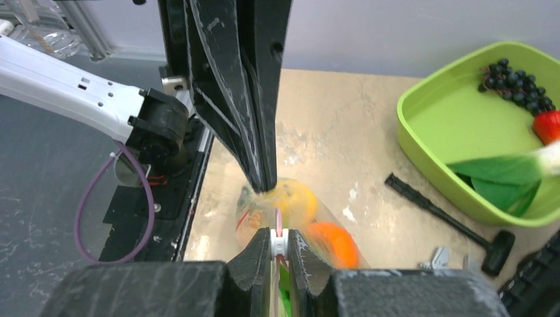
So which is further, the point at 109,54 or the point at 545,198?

The point at 109,54.

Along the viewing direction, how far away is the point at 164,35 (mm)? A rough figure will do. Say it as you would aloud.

One hundred sixty-seven millimetres.

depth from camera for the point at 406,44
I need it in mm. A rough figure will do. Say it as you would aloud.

Five hundred eighty-nine millimetres.

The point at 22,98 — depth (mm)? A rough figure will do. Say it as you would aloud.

Three hundred twenty-seven millimetres.

